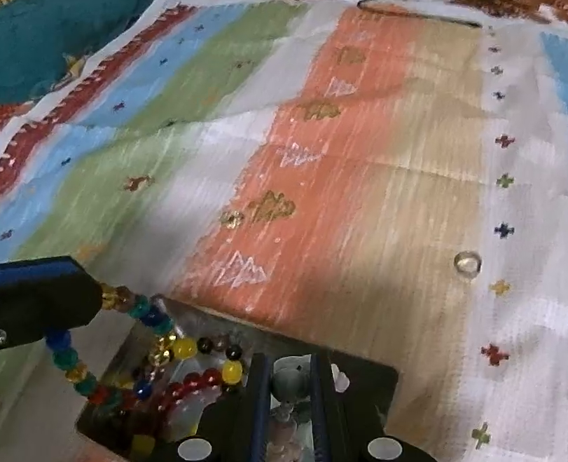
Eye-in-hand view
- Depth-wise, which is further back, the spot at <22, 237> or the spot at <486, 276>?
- The spot at <22, 237>, by depth.
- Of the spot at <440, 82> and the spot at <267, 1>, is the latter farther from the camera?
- Yep.
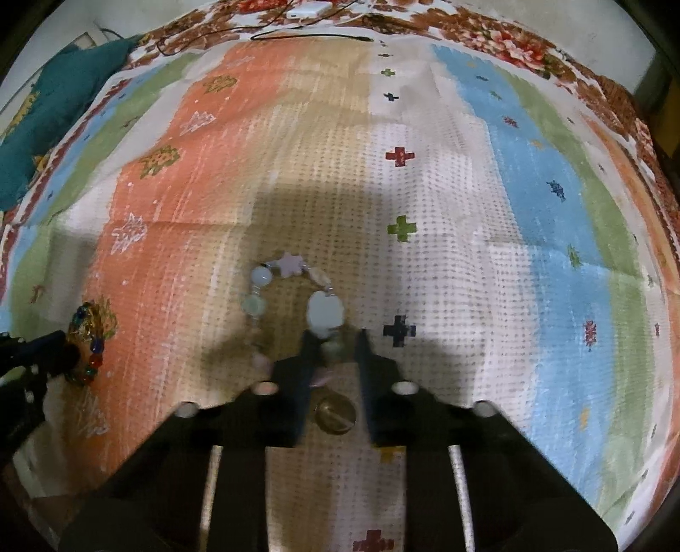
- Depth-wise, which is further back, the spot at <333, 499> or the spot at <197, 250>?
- The spot at <197, 250>, by depth.
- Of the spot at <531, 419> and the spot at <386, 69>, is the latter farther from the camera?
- Yep.
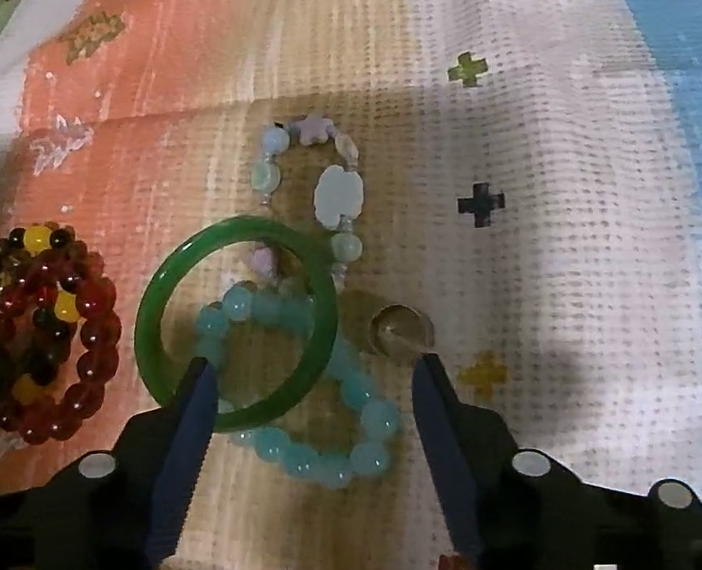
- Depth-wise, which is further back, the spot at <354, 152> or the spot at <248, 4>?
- The spot at <248, 4>, by depth.
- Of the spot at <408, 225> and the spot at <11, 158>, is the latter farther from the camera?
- Yep.
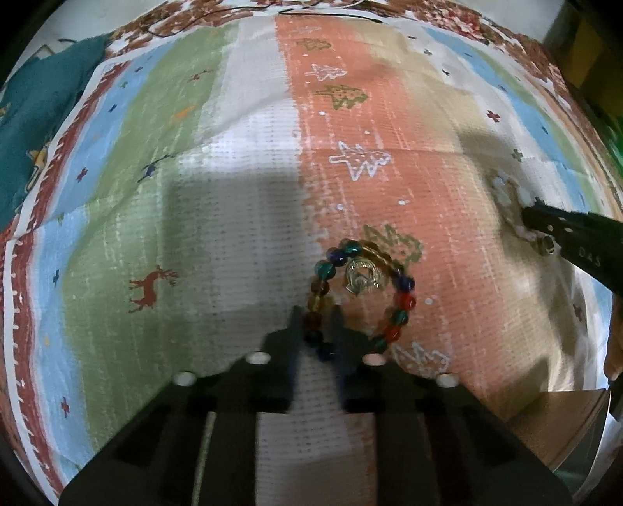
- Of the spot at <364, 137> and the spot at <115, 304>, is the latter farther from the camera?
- Nope.
